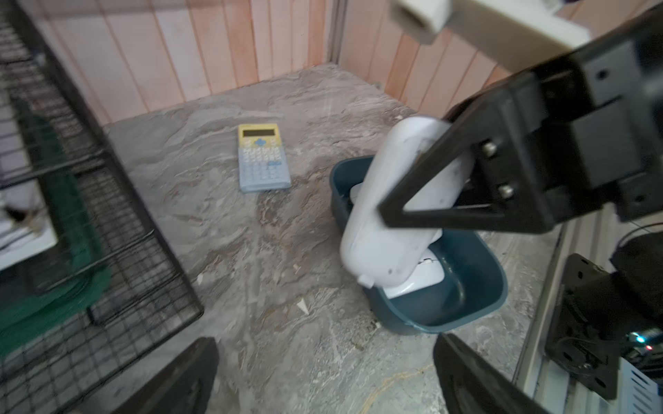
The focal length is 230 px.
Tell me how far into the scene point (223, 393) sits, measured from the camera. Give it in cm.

I'd say 22 centimetres.

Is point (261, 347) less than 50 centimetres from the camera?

yes

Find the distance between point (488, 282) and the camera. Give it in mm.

That's 284 millimetres.

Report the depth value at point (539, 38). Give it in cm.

Its depth is about 10 centimetres.

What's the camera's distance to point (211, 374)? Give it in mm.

That's 87 millimetres.

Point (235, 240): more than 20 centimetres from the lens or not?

yes

